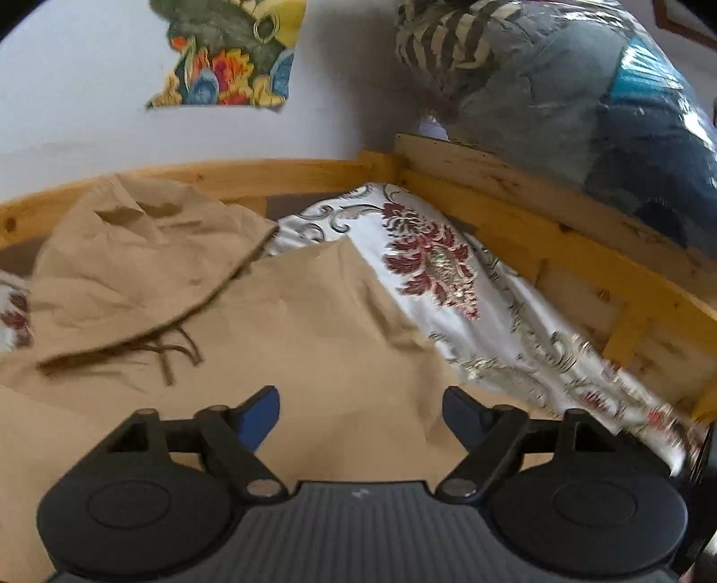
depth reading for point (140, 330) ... 0.252 metres
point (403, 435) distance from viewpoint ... 0.285 metres
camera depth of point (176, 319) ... 0.282 metres
